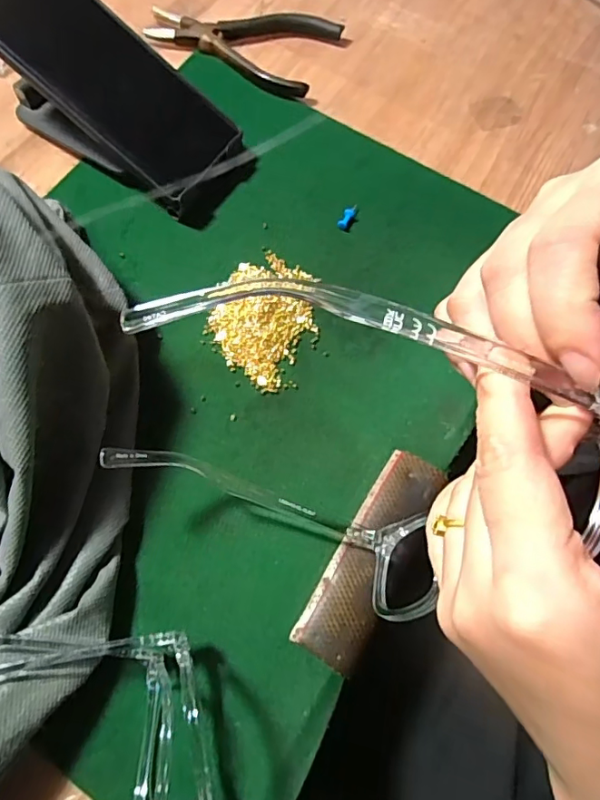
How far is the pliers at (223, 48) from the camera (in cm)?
40.2
